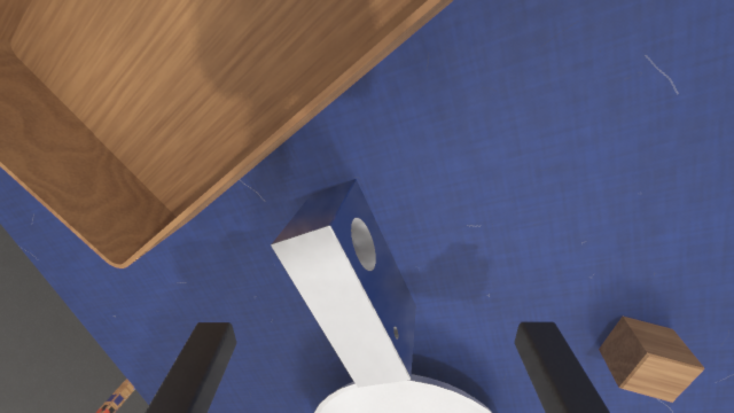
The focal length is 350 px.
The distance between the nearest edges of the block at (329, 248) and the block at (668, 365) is 10cm.
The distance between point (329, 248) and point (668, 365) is 16cm.
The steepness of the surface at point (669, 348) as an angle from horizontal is 90°.
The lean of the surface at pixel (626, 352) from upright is 0°.
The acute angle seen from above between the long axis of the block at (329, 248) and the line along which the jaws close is 67°.
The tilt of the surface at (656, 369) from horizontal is 0°.
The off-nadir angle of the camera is 28°.
